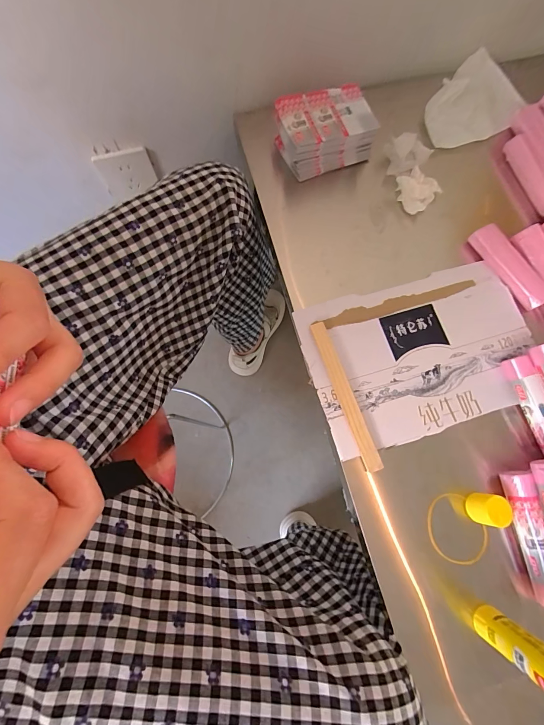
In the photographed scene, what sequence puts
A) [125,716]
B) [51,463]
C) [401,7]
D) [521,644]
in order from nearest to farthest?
1. [51,463]
2. [125,716]
3. [521,644]
4. [401,7]

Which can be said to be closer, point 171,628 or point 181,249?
point 171,628

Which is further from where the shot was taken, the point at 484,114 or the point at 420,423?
the point at 484,114

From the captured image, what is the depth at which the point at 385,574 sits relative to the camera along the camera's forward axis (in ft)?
1.221

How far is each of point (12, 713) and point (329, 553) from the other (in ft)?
1.122

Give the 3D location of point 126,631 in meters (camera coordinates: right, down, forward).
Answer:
(-0.112, 0.206, 0.239)

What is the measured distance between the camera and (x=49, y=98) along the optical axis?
1.317ft

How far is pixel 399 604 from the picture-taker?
1.157 feet

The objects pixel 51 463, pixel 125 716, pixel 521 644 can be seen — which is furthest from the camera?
pixel 521 644

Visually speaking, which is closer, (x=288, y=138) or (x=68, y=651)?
(x=68, y=651)

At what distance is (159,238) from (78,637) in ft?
1.180

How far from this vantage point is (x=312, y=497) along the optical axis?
0.759 meters

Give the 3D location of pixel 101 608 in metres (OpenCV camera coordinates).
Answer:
(-0.133, 0.192, 0.244)

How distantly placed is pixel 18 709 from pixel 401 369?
42.7cm

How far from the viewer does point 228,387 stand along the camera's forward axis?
826mm

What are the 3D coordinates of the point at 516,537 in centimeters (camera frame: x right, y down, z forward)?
(25.8, 18.5, 32.9)

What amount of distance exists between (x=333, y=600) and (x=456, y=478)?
201mm

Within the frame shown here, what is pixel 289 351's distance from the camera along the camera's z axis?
2.749ft

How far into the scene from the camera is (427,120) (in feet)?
1.472

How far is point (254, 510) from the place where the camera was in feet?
2.484

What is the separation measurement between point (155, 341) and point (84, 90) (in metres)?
0.335

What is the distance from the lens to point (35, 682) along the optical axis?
21.1 cm

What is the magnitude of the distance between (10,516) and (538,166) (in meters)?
0.674
